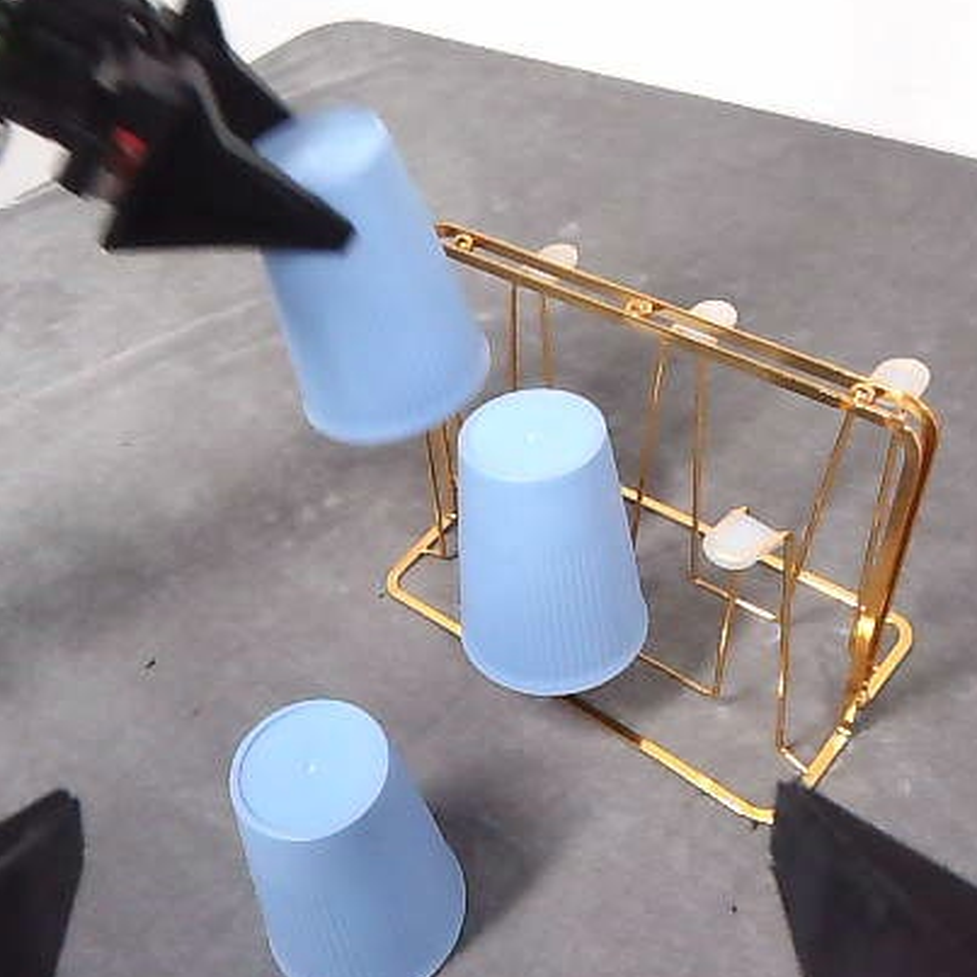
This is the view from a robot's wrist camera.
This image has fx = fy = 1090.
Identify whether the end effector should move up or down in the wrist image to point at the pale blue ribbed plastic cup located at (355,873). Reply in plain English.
For the fingers to point right at the pale blue ribbed plastic cup located at (355,873), the wrist-cam view says move down.
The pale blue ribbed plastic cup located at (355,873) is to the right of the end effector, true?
No
